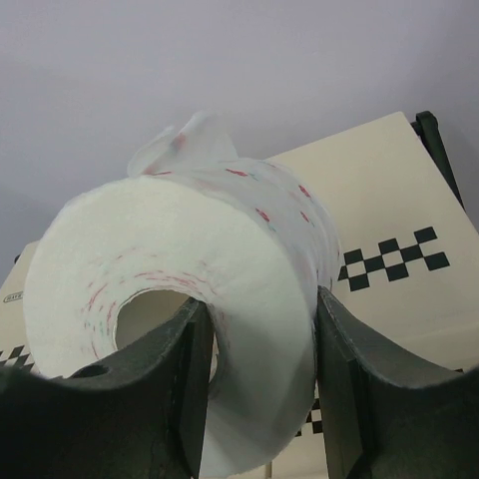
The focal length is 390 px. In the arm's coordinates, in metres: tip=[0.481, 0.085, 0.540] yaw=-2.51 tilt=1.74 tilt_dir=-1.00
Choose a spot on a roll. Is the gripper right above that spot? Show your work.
Roll: pixel (223, 230)
Spot straight below the gripper: (263, 294)
Gap right in the picture ≈ 0.003 m
Gap up in the picture ≈ -0.010 m (measured in the arm's xy plane; from this camera angle, the point appears above the landing spot)
Picture right, in the arm's axes = (cos(yaw), sin(yaw)) = (cos(-2.51), sin(-2.51)) = (-0.807, -0.590)
Picture up, in the arm's axes = (-sin(yaw), cos(yaw)) = (0.590, -0.807)
Move = gap right × picture right + gap up × picture up = 0.003 × (-0.807, -0.590) + (-0.010) × (0.590, -0.807) = (-0.008, 0.006) m
Target = tip + move = (0.481, 0.085) + (-0.008, 0.006) = (0.473, 0.091) m
Length of the move = √((-0.008)² + 0.006²) = 0.010 m
Lined up (within 0.02 m)? 0.010 < 0.02, so yes
